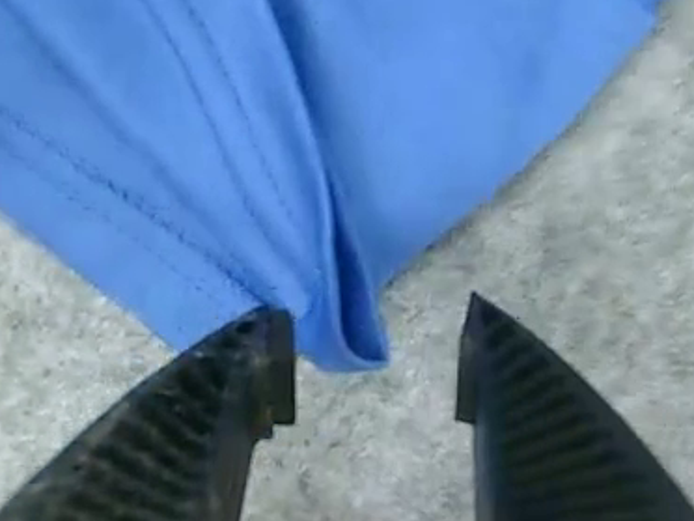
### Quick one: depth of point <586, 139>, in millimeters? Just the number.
161

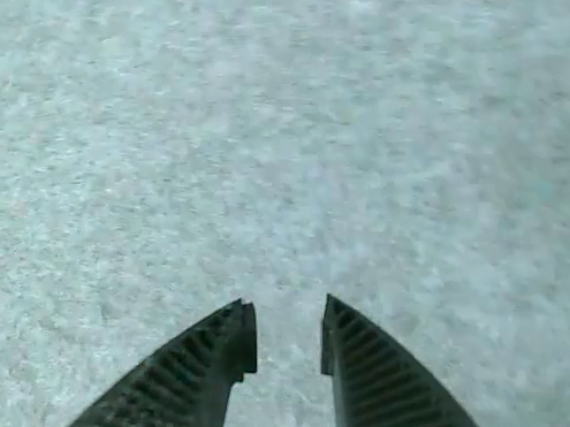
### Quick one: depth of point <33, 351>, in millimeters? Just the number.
282

